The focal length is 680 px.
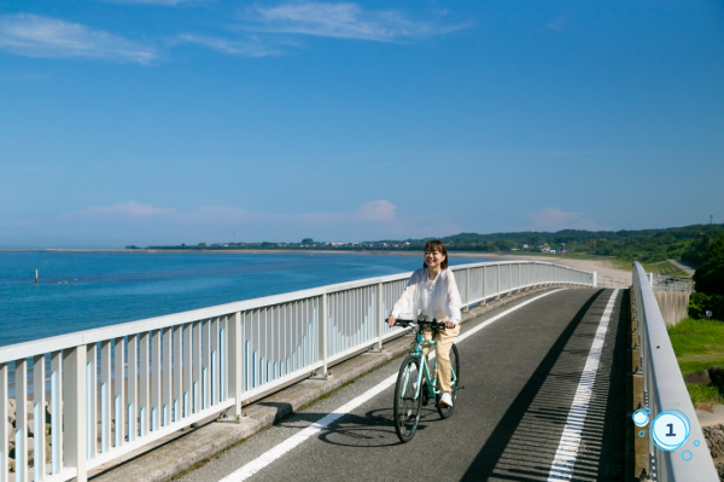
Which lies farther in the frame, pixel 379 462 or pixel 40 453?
pixel 379 462

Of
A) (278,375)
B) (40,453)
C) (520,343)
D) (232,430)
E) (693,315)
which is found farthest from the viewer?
(693,315)

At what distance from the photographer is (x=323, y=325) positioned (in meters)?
8.61

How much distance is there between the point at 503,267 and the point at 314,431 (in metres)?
15.8

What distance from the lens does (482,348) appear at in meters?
11.6

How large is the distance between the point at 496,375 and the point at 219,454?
15.4ft

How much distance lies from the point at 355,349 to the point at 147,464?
479 centimetres

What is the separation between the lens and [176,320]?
18.7 feet

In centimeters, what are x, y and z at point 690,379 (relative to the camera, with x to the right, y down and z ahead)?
(1269, 536, 2619)

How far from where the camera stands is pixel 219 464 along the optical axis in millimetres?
5535

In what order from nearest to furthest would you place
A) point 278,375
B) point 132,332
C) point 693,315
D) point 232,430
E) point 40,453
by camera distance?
1. point 40,453
2. point 132,332
3. point 232,430
4. point 278,375
5. point 693,315

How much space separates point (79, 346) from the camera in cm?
457

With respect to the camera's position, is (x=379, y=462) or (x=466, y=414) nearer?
(x=379, y=462)

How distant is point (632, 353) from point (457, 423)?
4402 mm

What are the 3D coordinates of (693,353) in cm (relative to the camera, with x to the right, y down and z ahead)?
(1931, 654, 3956)

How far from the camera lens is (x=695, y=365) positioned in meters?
35.1

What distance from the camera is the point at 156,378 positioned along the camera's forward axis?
534cm

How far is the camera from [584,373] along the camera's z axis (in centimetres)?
927

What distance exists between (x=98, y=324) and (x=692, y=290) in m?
65.6

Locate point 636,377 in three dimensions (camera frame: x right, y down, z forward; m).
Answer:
(3.34, 1.66, 8.25)

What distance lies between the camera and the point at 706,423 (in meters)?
18.6

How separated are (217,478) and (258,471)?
330 mm

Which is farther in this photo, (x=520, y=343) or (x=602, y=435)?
(x=520, y=343)
